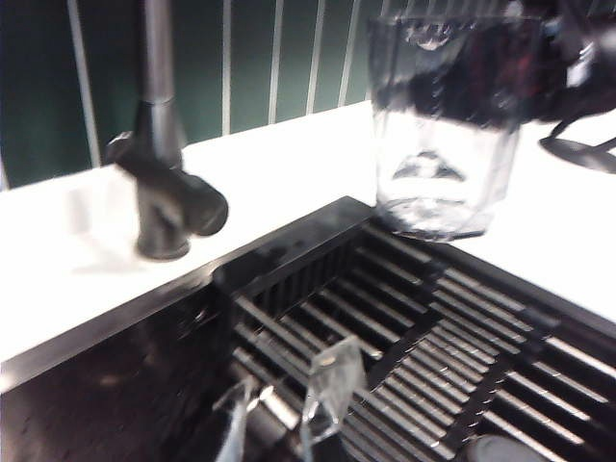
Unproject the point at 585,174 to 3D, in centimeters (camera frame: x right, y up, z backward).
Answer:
(45.3, 9.7, -73.9)

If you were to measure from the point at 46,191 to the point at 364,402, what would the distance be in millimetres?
312

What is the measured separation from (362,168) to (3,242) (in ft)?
1.440

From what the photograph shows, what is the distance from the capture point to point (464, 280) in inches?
17.72

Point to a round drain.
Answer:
(504, 449)

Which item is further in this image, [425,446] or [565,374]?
[565,374]

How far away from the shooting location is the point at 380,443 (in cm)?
31.3

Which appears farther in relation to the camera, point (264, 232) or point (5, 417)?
point (264, 232)

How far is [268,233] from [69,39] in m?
0.234

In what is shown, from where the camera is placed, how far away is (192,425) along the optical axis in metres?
0.433

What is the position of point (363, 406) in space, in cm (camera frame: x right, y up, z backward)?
(3.4, -12.5, -31.5)

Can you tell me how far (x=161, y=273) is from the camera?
380 millimetres

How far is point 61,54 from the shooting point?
0.342 meters

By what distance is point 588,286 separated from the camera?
1.512ft

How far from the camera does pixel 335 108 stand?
2.186 feet

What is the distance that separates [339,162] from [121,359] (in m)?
0.417

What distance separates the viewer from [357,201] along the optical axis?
21.12 inches

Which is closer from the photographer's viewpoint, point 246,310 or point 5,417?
point 5,417
